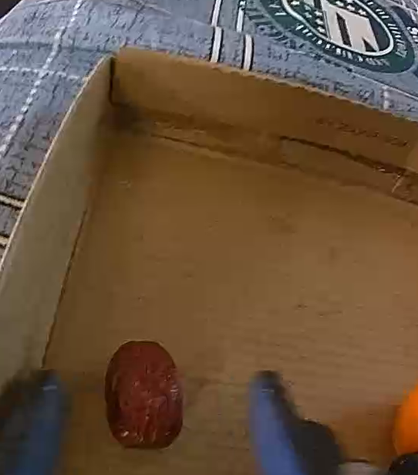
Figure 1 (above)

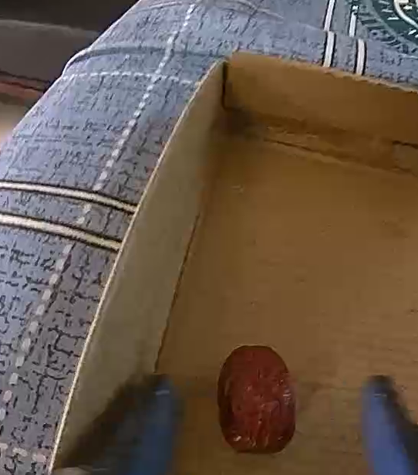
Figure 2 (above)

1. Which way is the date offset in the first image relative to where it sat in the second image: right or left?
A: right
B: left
B
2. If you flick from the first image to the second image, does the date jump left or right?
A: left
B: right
B
